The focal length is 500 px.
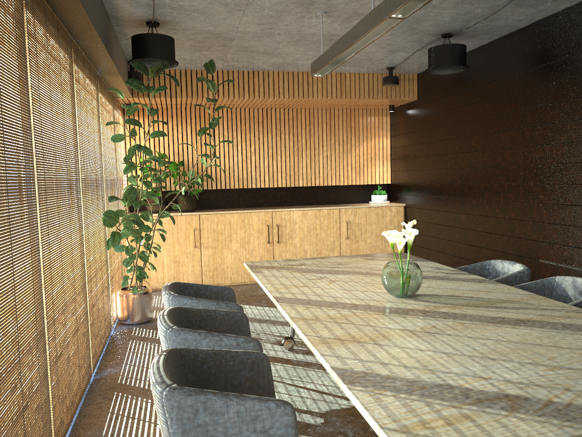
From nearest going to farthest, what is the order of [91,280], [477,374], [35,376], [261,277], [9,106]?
1. [477,374]
2. [9,106]
3. [35,376]
4. [261,277]
5. [91,280]

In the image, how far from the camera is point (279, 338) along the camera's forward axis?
569 cm

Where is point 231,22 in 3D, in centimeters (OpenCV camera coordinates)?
(-64, -212, 545)

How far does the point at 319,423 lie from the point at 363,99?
5874 mm

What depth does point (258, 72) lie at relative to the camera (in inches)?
313

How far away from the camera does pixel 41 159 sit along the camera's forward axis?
3244 mm

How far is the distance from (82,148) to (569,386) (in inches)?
167

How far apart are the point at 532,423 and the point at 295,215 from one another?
279 inches

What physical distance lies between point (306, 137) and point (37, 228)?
675 cm

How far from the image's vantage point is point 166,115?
8764 mm

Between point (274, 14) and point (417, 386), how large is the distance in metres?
4.26

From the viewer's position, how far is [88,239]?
4797 mm

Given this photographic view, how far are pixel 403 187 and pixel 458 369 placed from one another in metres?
7.20

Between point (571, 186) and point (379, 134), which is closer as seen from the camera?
point (571, 186)

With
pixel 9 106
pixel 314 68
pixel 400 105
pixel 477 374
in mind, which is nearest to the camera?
pixel 477 374

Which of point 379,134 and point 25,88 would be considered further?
point 379,134

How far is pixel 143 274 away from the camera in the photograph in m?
6.40

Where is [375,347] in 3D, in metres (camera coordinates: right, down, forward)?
(0.43, 0.66, 2.57)

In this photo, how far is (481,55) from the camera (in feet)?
22.1

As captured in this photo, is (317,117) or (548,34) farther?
(317,117)

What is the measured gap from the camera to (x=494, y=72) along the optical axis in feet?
21.3

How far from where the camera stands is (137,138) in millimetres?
8692

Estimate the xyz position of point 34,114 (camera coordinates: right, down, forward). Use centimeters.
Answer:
(-159, -65, 312)
